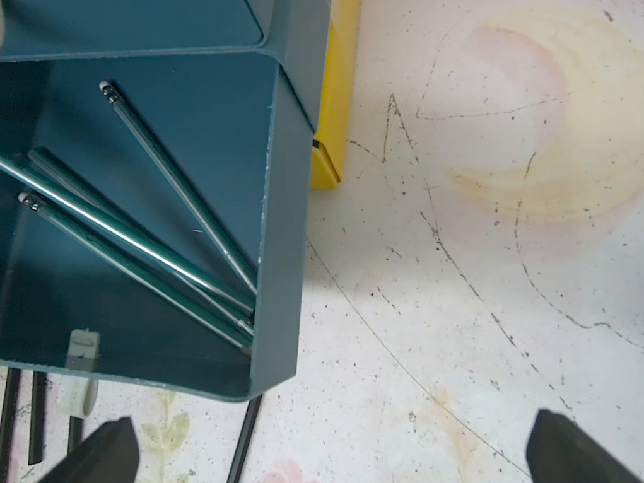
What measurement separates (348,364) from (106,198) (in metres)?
0.173

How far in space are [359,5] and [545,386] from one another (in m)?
0.277

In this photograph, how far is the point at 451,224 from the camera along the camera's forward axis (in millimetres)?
277

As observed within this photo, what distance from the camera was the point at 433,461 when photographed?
10.00 inches

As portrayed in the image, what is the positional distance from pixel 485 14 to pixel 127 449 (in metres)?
0.329

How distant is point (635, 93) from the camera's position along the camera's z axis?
266 millimetres

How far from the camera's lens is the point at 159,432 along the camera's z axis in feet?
0.968

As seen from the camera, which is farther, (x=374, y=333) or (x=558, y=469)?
(x=374, y=333)

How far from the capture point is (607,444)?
0.236 m

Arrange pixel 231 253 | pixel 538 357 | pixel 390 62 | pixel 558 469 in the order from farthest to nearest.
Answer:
pixel 390 62, pixel 538 357, pixel 231 253, pixel 558 469

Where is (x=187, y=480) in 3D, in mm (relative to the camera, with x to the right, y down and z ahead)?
(-85, 139, 285)

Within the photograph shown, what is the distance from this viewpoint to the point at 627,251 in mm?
250

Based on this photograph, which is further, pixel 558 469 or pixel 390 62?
pixel 390 62

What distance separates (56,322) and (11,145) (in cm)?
10.1

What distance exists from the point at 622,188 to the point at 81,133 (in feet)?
1.096

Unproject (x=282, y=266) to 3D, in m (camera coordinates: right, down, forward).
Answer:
(-0.016, 0.009, 0.173)

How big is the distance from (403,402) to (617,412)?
115 mm

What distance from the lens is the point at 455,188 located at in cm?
28.1

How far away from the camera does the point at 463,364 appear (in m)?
0.260

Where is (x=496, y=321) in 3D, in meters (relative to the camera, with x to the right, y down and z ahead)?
(0.106, 0.044, 0.260)

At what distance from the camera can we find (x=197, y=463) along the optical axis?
0.285 meters

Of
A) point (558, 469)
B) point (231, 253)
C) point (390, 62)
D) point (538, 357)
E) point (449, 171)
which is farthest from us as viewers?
point (390, 62)
